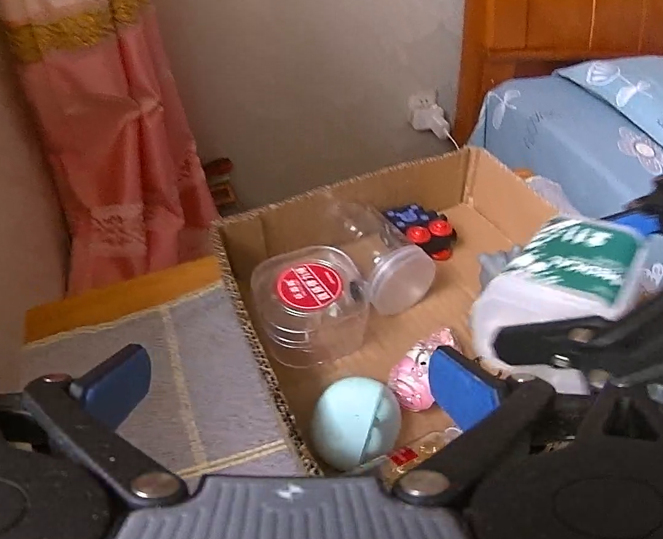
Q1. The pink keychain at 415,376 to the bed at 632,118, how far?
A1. 34.8 inches

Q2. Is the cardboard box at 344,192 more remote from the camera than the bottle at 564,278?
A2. yep

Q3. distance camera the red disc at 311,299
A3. 11.7 inches

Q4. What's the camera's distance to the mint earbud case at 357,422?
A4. 9.8 inches

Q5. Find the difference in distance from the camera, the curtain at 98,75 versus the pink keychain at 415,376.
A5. 9.9 inches

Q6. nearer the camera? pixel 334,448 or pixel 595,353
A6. pixel 595,353

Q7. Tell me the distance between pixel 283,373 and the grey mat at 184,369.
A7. 3.0 inches

